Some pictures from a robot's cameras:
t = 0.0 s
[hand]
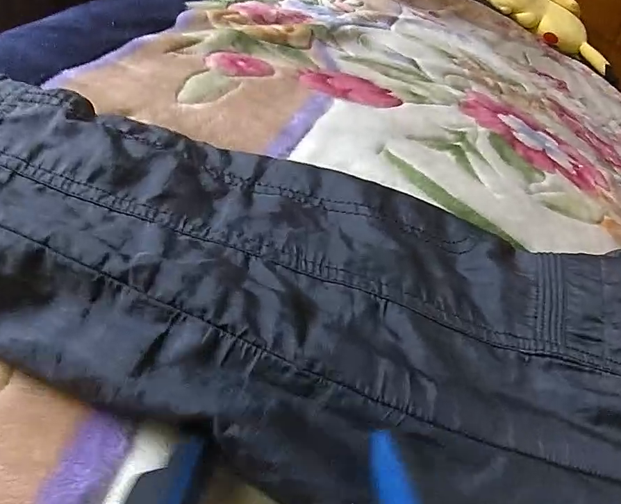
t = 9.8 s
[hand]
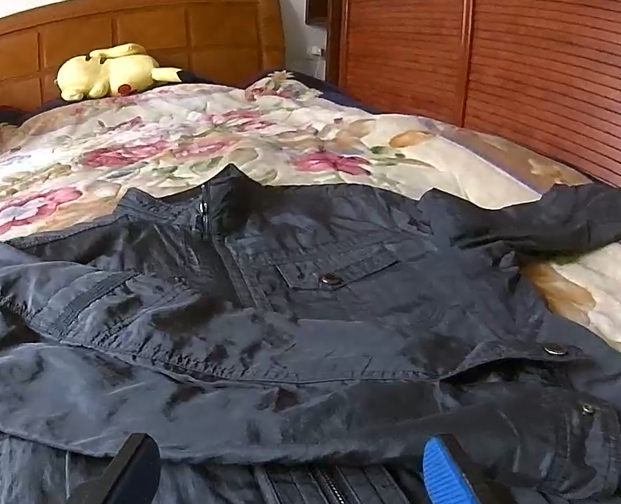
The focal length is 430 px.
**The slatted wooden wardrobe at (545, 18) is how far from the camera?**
0.666 metres

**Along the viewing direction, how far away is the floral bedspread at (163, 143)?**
0.801 metres

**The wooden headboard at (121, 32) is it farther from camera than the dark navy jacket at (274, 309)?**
Yes

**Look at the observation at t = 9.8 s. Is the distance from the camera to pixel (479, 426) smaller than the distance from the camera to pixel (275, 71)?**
Yes

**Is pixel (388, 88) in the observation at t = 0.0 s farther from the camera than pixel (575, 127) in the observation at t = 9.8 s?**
No

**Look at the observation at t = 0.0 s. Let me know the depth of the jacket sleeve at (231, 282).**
0.120 metres

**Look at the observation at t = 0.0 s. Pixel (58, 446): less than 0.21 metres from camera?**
Yes

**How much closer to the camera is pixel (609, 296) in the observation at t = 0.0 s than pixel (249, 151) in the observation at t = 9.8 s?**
0.521 metres

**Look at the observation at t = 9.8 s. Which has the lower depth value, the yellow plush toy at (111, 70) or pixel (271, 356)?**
Pixel (271, 356)

